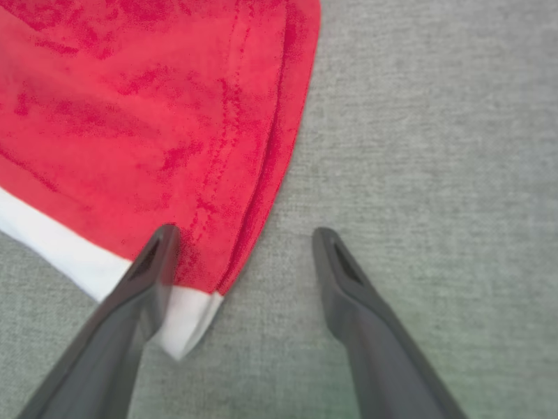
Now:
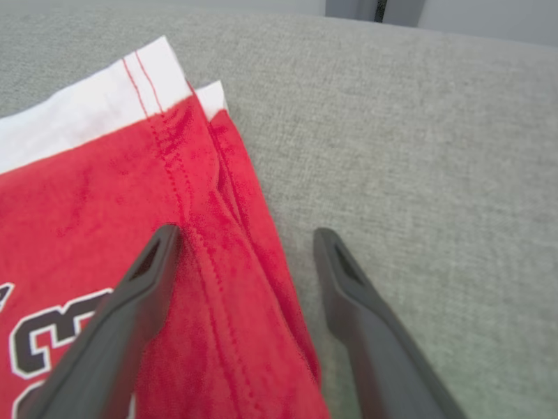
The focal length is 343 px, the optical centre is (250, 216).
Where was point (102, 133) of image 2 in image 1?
out of view
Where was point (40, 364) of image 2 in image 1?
out of view
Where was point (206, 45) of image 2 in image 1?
out of view
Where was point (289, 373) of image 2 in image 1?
moved
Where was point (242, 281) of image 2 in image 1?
moved
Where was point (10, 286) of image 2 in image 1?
out of view
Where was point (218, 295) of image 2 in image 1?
moved
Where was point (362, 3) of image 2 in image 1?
out of view
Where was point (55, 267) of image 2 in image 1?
out of view
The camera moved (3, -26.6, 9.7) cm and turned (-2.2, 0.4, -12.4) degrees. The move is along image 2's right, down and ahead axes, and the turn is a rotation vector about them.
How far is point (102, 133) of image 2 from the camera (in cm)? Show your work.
Match in image 1: out of view, so can't triangulate
Depth by eye ≈ 12.5 cm
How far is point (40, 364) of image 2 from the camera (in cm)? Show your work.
Match in image 1: out of view, so can't triangulate
Depth by eye ≈ 8.8 cm
